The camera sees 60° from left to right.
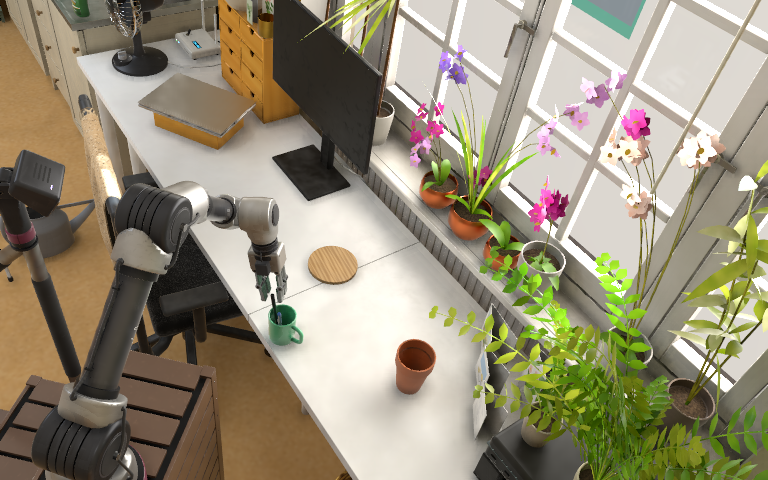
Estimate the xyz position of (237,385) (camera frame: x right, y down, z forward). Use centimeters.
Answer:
(-55.3, 54.9, 250.7)

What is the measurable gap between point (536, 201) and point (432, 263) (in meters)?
6.363

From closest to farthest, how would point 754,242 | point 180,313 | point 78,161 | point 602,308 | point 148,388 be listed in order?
1. point 754,242
2. point 148,388
3. point 602,308
4. point 180,313
5. point 78,161

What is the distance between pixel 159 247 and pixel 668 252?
1.121 meters

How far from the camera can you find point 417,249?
2.101 m

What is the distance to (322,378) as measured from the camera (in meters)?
1.724

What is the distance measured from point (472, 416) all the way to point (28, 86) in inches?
124.73

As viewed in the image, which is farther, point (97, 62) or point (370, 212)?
point (97, 62)

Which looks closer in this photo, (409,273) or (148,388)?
(148,388)

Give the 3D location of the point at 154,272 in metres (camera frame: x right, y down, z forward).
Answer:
(-0.405, 0.057, 1.172)

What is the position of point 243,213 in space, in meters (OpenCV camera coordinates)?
(-0.324, -0.061, 1.534)

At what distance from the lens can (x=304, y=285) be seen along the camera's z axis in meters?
1.936

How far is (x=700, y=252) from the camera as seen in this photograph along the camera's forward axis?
1470 mm

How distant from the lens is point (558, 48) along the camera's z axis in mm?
7099

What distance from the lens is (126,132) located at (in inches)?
91.22

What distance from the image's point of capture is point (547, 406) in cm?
128.3

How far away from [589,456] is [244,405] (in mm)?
1496

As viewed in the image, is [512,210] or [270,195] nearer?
[512,210]

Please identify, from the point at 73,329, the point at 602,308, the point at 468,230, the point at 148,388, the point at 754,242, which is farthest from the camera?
the point at 73,329

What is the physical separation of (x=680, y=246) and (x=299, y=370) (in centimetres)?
97.6

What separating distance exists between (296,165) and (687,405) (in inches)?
55.51

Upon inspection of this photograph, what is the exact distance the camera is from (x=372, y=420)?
165.9 centimetres

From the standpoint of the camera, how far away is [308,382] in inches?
67.35
